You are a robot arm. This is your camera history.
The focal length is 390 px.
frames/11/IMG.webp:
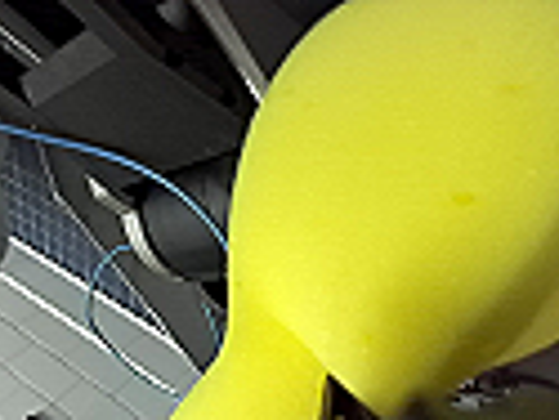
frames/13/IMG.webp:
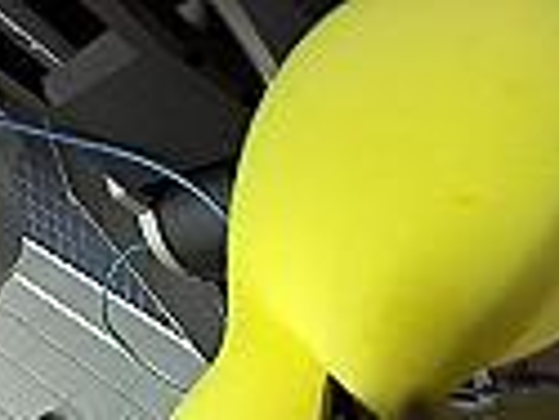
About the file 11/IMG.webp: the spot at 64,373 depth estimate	34.5 inches.
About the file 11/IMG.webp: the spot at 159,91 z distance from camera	7.6 inches.
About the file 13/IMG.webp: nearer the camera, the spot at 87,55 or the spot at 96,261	The spot at 87,55.
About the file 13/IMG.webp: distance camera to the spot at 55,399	32.7 inches.
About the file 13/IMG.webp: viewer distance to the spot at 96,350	36.6 inches.
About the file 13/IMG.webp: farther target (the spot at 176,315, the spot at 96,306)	The spot at 96,306.
